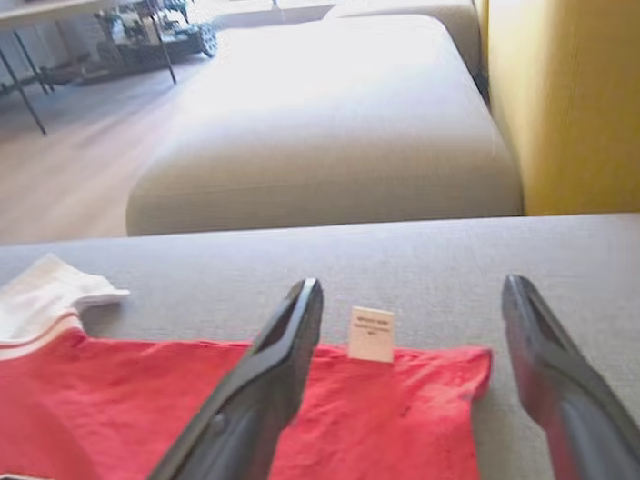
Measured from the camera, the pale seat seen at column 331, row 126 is 707 millimeters away.
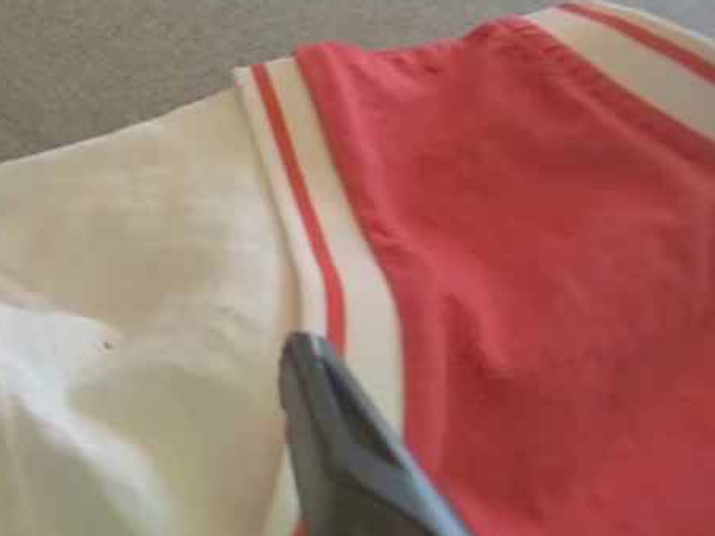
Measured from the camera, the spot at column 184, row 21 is 255 millimeters away.
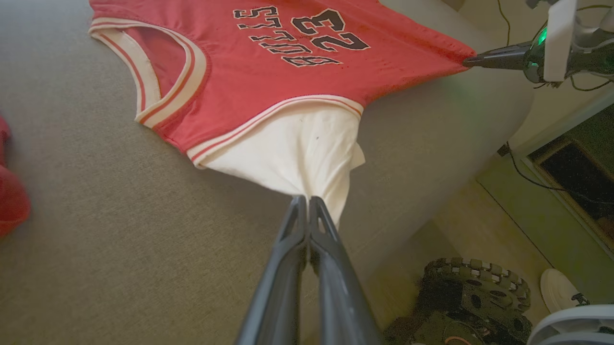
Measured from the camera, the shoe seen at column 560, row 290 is 676 millimeters away.
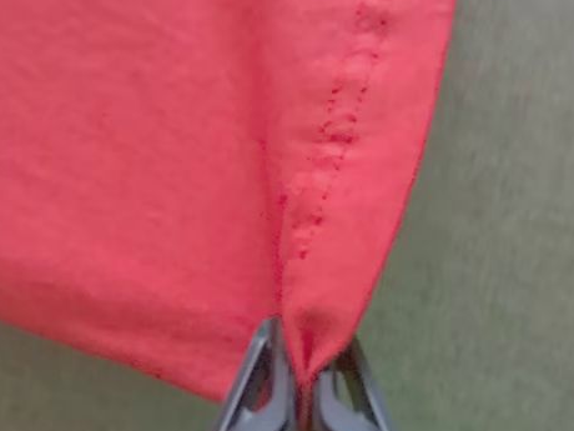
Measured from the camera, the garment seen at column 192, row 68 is 149 millimeters away.
